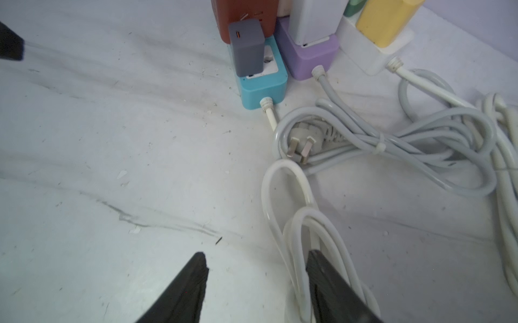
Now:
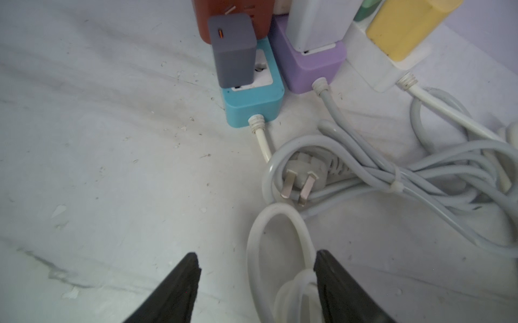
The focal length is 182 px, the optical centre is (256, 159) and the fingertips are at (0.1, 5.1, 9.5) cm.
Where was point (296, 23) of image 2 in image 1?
[295, 22]
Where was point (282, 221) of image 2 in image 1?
[288, 179]
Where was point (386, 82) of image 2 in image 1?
[376, 66]
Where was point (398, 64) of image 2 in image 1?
[383, 50]
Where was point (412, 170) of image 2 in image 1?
[396, 136]
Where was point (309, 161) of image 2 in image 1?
[308, 127]
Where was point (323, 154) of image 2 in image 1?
[320, 124]
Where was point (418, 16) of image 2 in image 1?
[394, 9]
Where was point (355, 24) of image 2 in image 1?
[346, 19]
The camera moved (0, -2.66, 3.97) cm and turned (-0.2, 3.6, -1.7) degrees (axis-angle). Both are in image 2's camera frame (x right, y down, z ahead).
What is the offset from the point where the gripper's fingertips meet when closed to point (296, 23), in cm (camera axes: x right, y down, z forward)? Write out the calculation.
In image 1: (295, 22)
Lens distortion: small
Corrected for the turn = (295, 22) rotated by (0.2, -3.6, 1.7) degrees = (287, 24)
Disparity in x = 287 - 296 = -9 px, too small to triangulate
Depth ~ 14.1 cm
Right of the camera ~ 3.1 cm
Down from the camera ~ -9.9 cm
Offset = (right, down, depth) - fingertips = (3.1, -9.9, 14.1) - (0.1, 5.1, 9.5) = (3.0, -15.0, 4.6) cm
Between the fingers? no
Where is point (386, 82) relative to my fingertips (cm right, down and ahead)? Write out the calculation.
In image 1: (376, 66)
Lens distortion: small
Corrected for the turn = (376, 66) rotated by (0.2, -3.6, 1.7) degrees = (363, 72)
Disparity in x = 363 - 386 = -23 px
Pixels from centre = 363 - 256 = 107 px
Depth = (focal length * move right - pixels from centre * move ahead) / disparity = (182 * 0 - 107 * 3.97) / (-23) = (0 - 424.79) / (-23) = -424.79 / (-23) = 18.5 cm
Right of the camera ~ 13.3 cm
Down from the camera ~ -7.3 cm
Offset = (right, down, depth) - fingertips = (13.3, -7.3, 18.5) - (0.1, 5.1, 9.5) = (13.2, -12.4, 9.0) cm
Between the fingers? no
